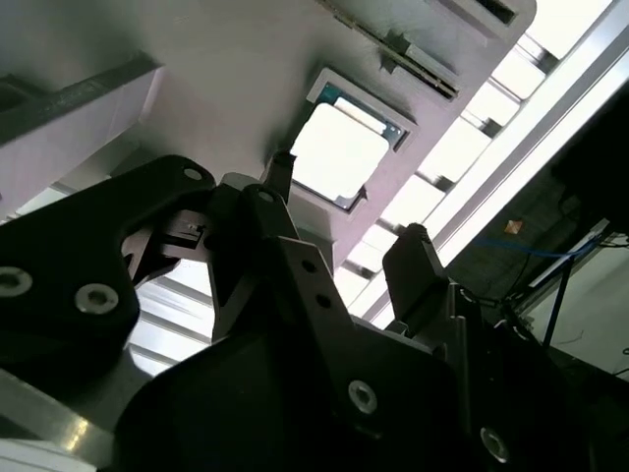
[request] Could you estimate how far pixel (529, 247) is from the camera?
(A) 12.3 centimeters
(B) 26.1 centimeters
(C) 118.2 centimeters
(D) 55.5 centimeters
[reply] (C) 118.2 centimeters
[request] I want the one farther from the camera, pixel (209, 96) or pixel (190, 302).
(A) pixel (209, 96)
(B) pixel (190, 302)
[reply] (B) pixel (190, 302)
[request] Hey, which is nearer the camera, pixel (571, 283) or pixel (219, 147)?
(A) pixel (219, 147)
(B) pixel (571, 283)
[reply] (A) pixel (219, 147)
